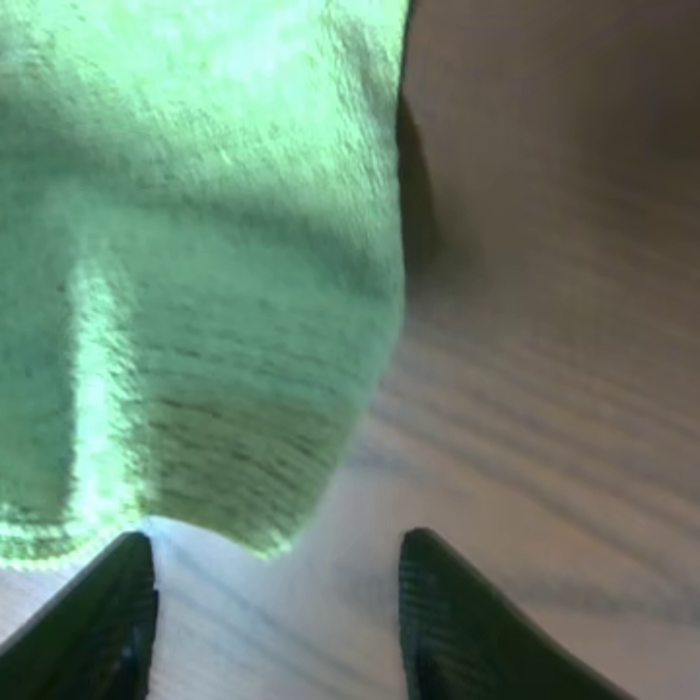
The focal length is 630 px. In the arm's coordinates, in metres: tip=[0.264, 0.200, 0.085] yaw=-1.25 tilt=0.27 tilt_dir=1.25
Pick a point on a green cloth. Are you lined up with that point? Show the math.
Green cloth: at (30, 273)
Going straight down, the gripper lands at: (316, 446)
Offset right in the picture ≈ -0.074 m
Offset up in the picture ≈ 0.035 m
Picture right, in the arm's axes = (cos(yaw), sin(yaw)) = (cos(-1.25), sin(-1.25)) = (0.315, -0.949)
Picture up, in the arm's axes = (-sin(yaw), cos(yaw)) = (0.949, 0.315)
Move = offset right * picture right + offset up * picture up = -0.074 * (0.315, -0.949) + 0.035 * (0.949, 0.315) = (0.010, 0.081) m
New position = tip + move = (0.264, 0.200) + (0.010, 0.081) = (0.274, 0.281) m
Length of the move = sqrt(0.010^2 + 0.081^2) = 0.082 m
Lined up (within 0.02 m)? 0.082 >= 0.02, so no
